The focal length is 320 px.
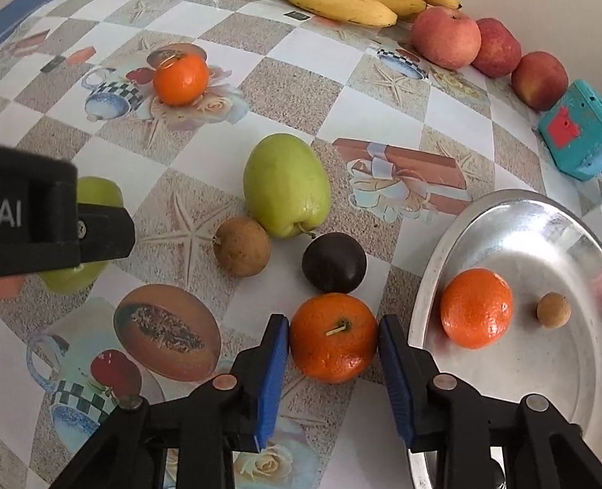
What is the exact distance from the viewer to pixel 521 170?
218mm

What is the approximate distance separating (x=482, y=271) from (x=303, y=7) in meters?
0.303

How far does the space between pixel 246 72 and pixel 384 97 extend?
0.348 ft

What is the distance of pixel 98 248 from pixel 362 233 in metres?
0.126

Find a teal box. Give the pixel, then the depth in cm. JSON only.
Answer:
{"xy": [586, 136], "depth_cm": 19.5}

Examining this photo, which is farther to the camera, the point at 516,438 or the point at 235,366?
the point at 235,366

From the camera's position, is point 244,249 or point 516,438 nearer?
point 516,438

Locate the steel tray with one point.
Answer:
(588, 382)

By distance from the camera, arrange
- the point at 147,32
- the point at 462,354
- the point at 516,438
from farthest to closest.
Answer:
the point at 147,32 → the point at 462,354 → the point at 516,438

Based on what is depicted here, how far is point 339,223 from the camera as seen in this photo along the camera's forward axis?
6.51 inches

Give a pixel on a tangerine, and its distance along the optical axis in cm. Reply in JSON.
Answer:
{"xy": [476, 308], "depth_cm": 12.5}

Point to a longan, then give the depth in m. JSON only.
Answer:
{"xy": [554, 310], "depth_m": 0.145}

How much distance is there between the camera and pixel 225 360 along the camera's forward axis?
0.419 ft

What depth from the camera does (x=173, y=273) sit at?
13.9cm

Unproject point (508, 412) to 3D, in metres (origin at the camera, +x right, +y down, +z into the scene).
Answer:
(0.056, 0.047, 0.064)

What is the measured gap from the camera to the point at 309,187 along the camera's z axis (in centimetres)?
13.1

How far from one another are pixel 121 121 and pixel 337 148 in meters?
0.143

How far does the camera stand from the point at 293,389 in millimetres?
127

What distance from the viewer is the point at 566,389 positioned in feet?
0.470

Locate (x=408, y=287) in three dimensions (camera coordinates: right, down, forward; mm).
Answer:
(56, 23, 157)

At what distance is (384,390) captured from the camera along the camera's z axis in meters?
0.132
